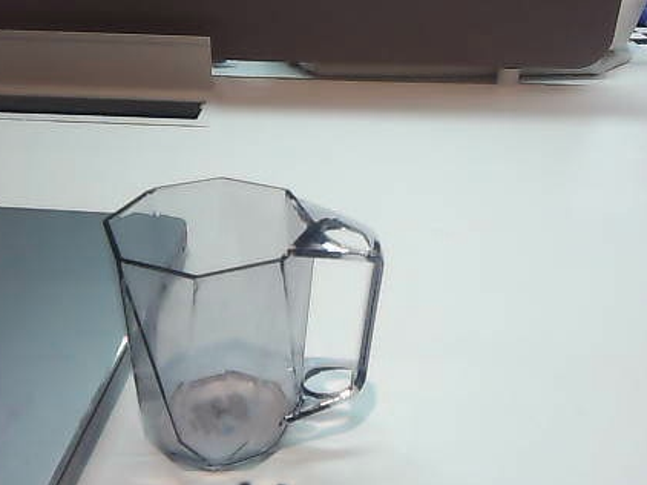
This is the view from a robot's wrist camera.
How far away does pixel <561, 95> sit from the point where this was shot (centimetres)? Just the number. 75.6
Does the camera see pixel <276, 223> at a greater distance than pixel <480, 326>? no
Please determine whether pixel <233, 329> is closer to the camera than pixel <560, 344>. yes
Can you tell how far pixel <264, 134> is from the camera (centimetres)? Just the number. 63.8
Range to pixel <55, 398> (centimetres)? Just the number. 30.5
